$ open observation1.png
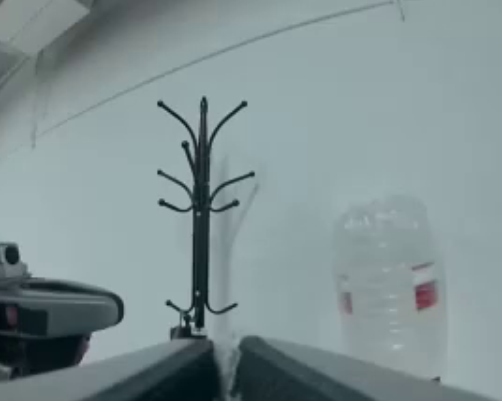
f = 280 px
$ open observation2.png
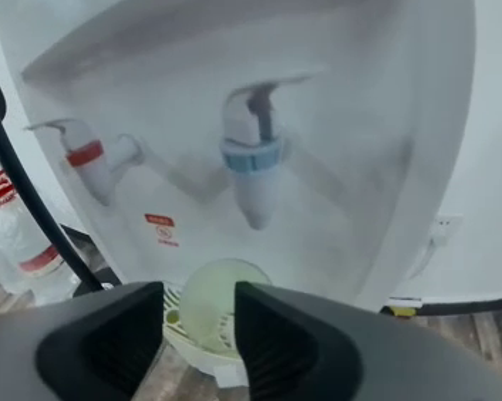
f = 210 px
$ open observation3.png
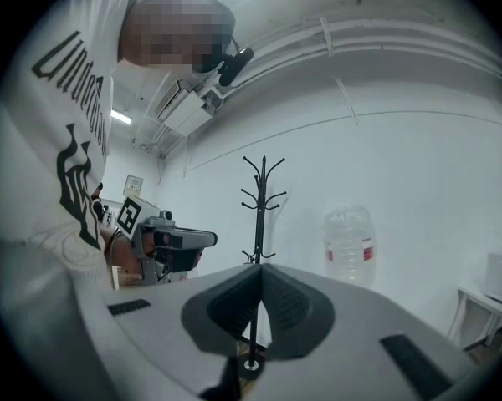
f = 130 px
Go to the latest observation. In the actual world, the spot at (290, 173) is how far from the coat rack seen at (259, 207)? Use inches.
16.8
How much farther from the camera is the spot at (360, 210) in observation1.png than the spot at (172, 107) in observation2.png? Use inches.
21.8
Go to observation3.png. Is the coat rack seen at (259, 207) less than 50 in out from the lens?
Yes.
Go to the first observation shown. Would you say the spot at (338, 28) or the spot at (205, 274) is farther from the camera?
spot at (338, 28)
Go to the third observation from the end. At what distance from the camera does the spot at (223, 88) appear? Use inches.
48.0
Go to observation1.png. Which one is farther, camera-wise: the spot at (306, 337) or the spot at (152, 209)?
spot at (152, 209)
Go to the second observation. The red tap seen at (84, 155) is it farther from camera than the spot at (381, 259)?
No.
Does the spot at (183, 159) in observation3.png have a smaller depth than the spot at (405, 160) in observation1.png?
No.
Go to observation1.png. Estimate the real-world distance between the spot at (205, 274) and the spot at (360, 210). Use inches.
19.7
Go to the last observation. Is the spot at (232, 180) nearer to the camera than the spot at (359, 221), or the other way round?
spot at (359, 221)
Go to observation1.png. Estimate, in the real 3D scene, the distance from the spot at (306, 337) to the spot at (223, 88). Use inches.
41.8
